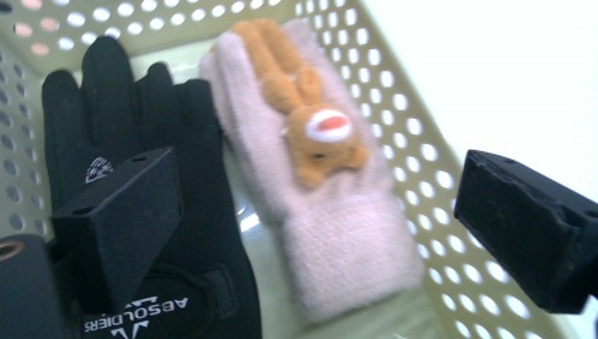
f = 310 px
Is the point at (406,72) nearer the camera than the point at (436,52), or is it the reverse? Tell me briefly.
The nearer one is the point at (406,72).
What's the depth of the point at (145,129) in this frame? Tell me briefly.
I'd say 17.6 centimeters.
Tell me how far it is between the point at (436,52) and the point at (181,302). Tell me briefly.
Best guess: 26.9 centimeters.
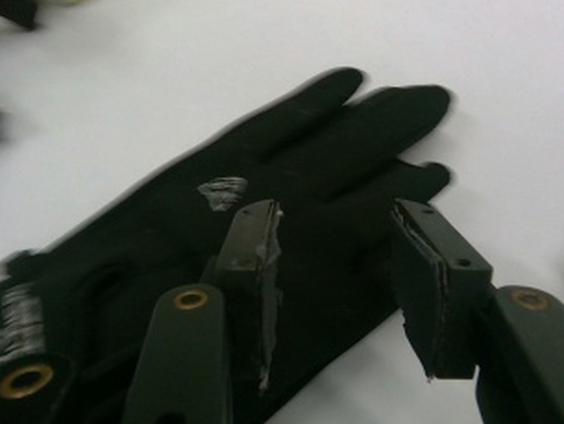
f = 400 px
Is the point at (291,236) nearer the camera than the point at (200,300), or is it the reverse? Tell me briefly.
The nearer one is the point at (200,300).
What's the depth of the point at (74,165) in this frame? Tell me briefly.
I'd say 20.3 centimeters.
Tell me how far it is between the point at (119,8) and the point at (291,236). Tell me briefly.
Best guess: 21.5 centimeters.
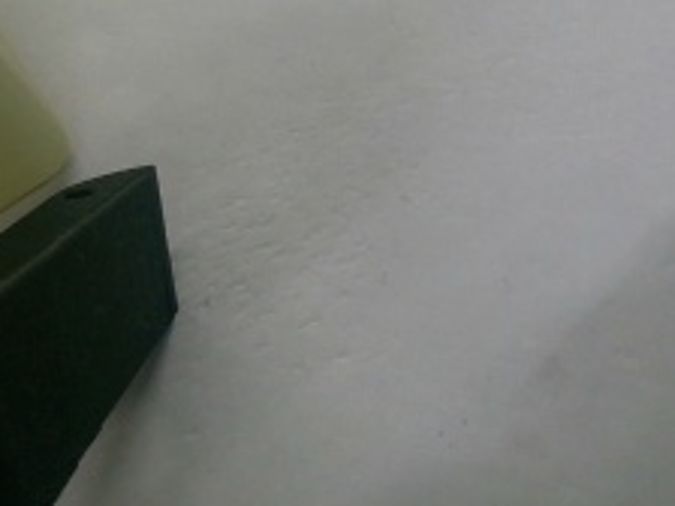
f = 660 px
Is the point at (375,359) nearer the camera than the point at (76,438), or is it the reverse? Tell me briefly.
The nearer one is the point at (76,438).
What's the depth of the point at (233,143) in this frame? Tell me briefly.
I'd say 11.2 centimeters.
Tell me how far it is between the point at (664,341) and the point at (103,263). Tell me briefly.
Best guess: 7.7 centimeters.
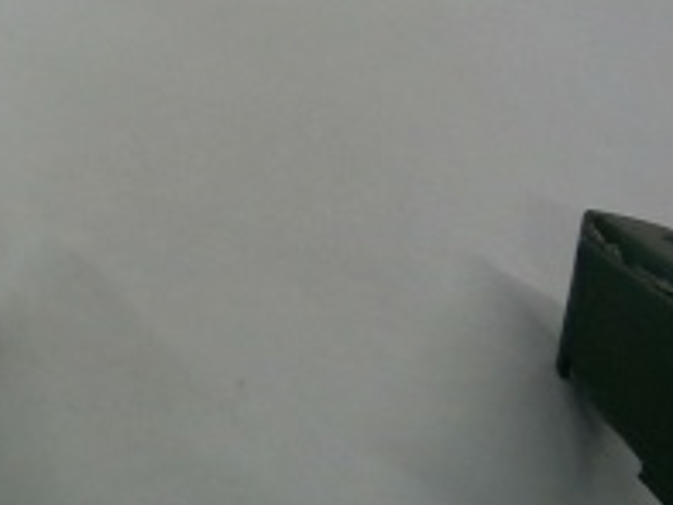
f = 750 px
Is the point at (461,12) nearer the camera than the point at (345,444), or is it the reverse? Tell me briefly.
The nearer one is the point at (345,444).
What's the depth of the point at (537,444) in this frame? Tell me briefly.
I'd say 10.7 centimeters.
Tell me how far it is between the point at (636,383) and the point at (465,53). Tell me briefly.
Best guess: 6.9 centimeters.
